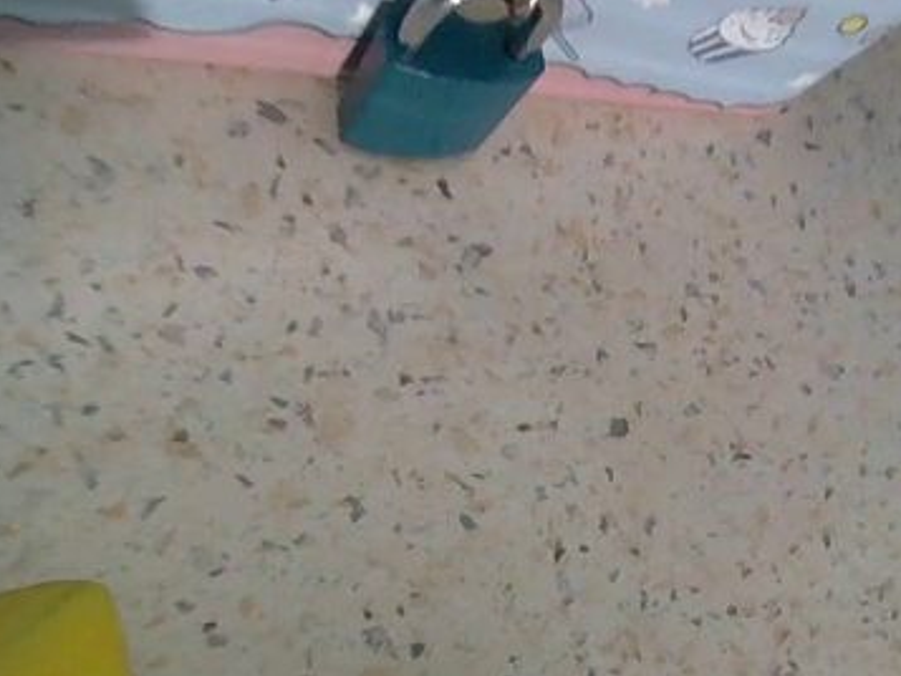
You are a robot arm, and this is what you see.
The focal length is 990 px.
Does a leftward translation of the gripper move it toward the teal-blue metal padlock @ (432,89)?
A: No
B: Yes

B

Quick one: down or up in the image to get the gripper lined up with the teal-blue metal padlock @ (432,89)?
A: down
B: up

B

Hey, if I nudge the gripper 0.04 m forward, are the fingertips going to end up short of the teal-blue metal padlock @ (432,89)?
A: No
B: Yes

B

